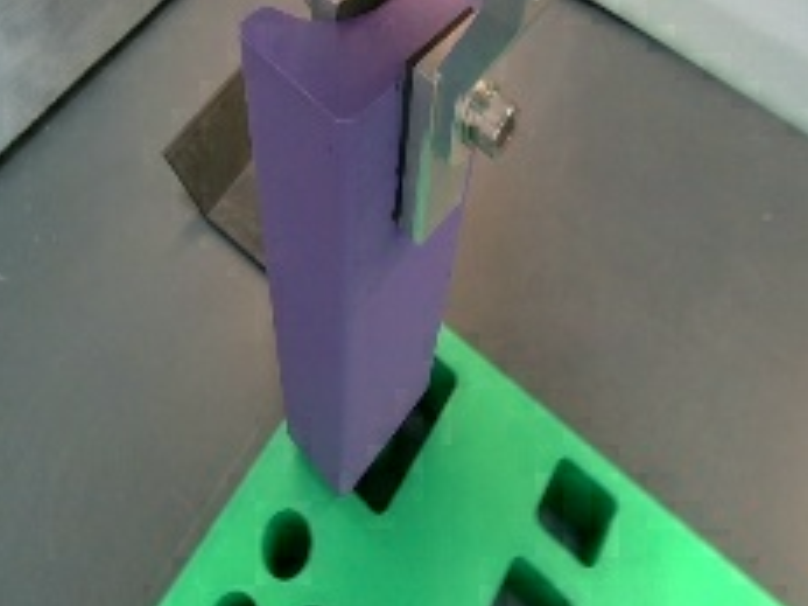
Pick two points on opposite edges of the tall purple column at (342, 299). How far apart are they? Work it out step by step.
Real span ~ 14.1 cm
Endpoints: (334, 484), (356, 19)
Apparent span = sqrt((356 - 334)**2 + (484 - 19)**2) = 466 px
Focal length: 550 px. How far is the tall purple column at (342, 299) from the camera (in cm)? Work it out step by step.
Depth = focal length * real span / apparent span = 550 * 14.1 / 466 = 16.6 cm
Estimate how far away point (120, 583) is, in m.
0.274
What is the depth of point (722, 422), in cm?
28.9
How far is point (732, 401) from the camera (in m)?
0.294
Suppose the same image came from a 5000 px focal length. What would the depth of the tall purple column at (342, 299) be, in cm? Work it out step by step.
Depth = focal length * real span / apparent span = 5000 * 14.1 / 466 = 151.3 cm
